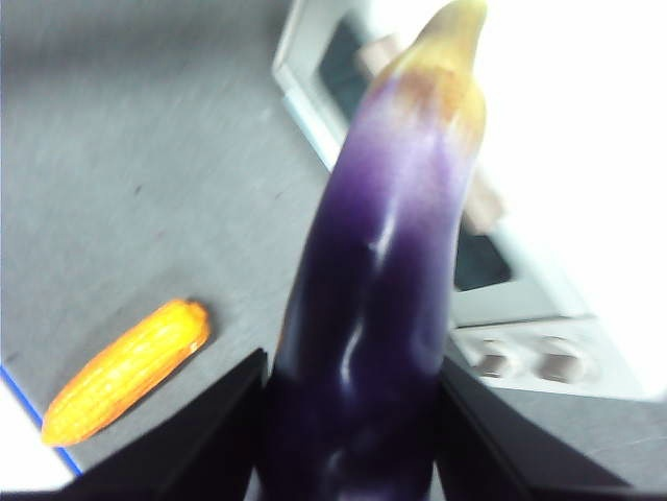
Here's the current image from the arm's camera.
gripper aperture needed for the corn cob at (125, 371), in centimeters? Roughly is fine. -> 5cm
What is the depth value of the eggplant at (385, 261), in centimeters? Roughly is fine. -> 10cm
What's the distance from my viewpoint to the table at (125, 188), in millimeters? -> 400mm
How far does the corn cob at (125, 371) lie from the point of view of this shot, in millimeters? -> 335mm
